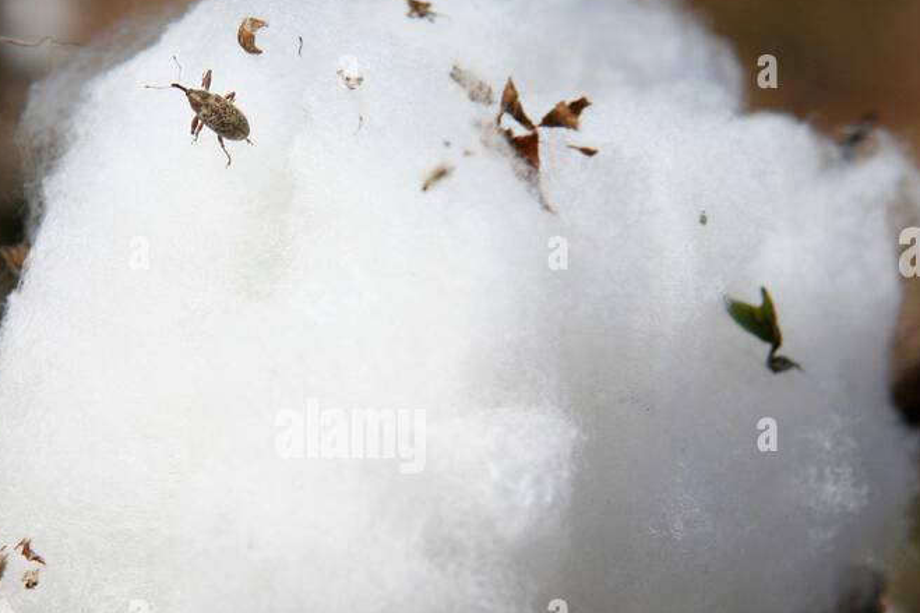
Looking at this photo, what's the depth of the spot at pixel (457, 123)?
0.154 m
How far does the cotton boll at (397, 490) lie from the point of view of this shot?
0.148 m
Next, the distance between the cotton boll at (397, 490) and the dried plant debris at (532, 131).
0.028 m
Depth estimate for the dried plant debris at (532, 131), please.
0.154 m
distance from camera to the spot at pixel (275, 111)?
0.153 m
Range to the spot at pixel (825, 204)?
0.164 m
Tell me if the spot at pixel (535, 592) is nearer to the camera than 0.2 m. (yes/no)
yes
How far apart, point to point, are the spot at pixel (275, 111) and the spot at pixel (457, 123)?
0.013 m
